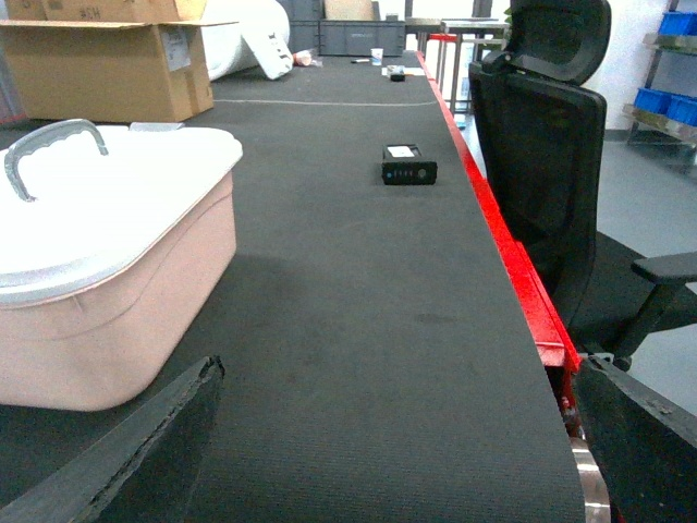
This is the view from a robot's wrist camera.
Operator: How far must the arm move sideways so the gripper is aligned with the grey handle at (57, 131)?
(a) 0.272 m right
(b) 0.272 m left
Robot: b
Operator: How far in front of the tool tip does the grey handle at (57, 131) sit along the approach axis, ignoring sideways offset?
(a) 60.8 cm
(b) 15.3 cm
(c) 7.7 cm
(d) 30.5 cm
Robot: d
